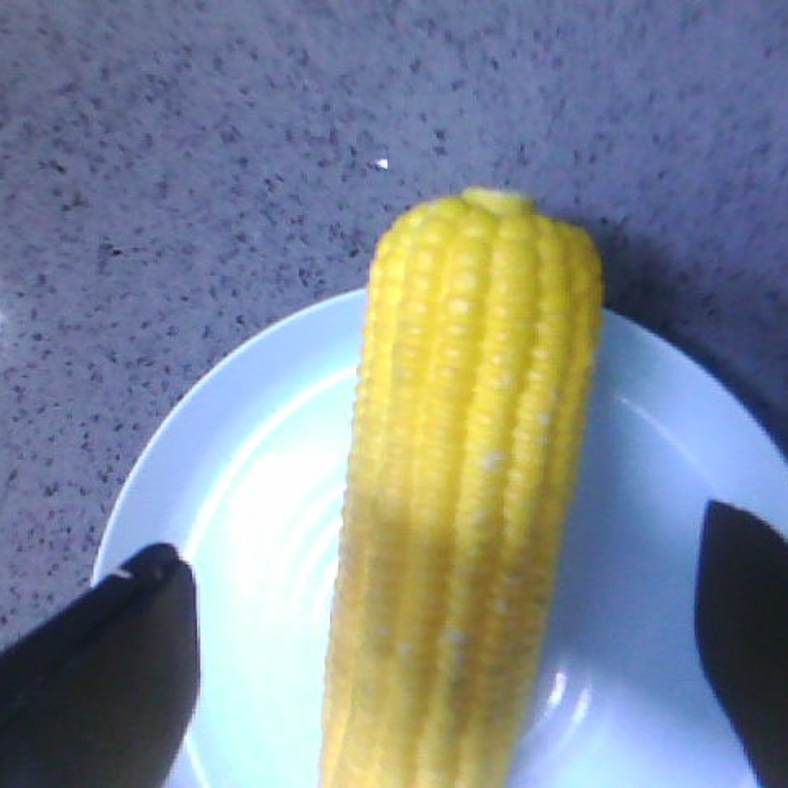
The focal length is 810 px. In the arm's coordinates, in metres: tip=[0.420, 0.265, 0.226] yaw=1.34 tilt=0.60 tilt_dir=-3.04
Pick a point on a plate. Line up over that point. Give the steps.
Plate: at (235, 483)
Where the gripper would land: (502, 582)
Offset right in the picture ≈ -0.079 m
Offset up in the picture ≈ 0.026 m
Picture right, in the arm's axes = (cos(yaw), sin(yaw)) = (cos(1.34), sin(1.34)) = (0.229, 0.973)
Picture up, in the arm's axes = (-sin(yaw), cos(yaw)) = (-0.973, 0.229)
Move = offset right * picture right + offset up * picture up = -0.079 * (0.229, 0.973) + 0.026 * (-0.973, 0.229) = (-0.043, -0.071) m
Target = tip + move = (0.420, 0.265) + (-0.043, -0.071) = (0.377, 0.194) m
Length of the move = sqrt((-0.043)^2 + (-0.071)^2) = 0.083 m
Lined up already (within 0.02 m)? 0.083 >= 0.02, so no
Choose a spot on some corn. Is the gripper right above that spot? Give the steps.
Corn: at (483, 319)
Where the gripper would land: (502, 582)
Offset right in the picture ≈ 0.001 m
Offset up in the picture ≈ 0.048 m
Picture right, in the arm's axes = (cos(yaw), sin(yaw)) = (cos(1.34), sin(1.34)) = (0.229, 0.973)
Picture up, in the arm's axes = (-sin(yaw), cos(yaw)) = (-0.973, 0.229)
Move = offset right * picture right + offset up * picture up = 0.001 * (0.229, 0.973) + 0.048 * (-0.973, 0.229) = (-0.046, 0.012) m
Target = tip + move = (0.420, 0.265) + (-0.046, 0.012) = (0.374, 0.277) m
Length of the move = sqrt((-0.046)^2 + 0.012^2) = 0.048 m
Lined up (within 0.02 m)? 0.048 >= 0.02, so no
